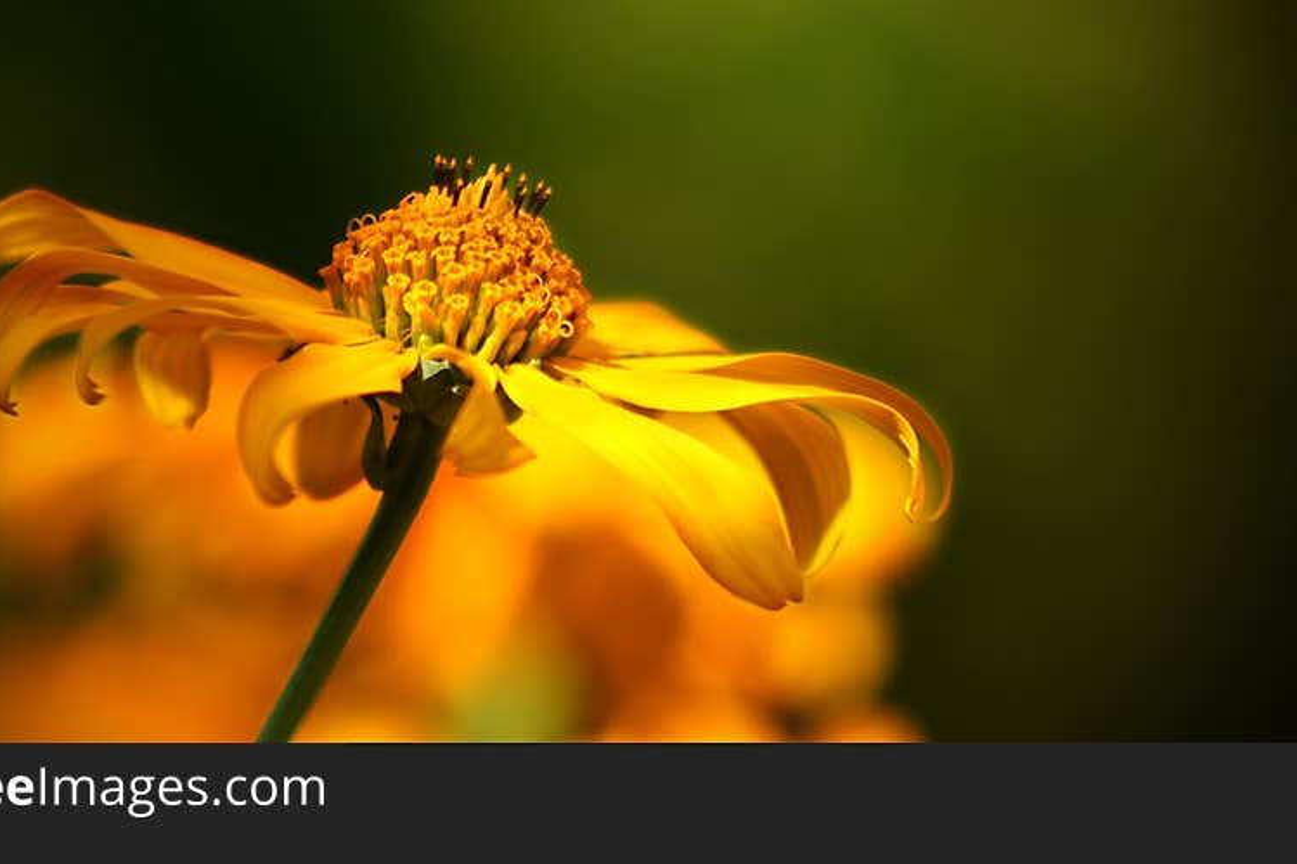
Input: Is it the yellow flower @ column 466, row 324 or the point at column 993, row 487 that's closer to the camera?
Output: The yellow flower @ column 466, row 324
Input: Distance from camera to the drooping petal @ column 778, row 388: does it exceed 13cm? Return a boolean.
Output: True
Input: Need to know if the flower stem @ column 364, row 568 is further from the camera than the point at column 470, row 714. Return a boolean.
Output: False
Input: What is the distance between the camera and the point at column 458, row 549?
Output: About 23.5cm
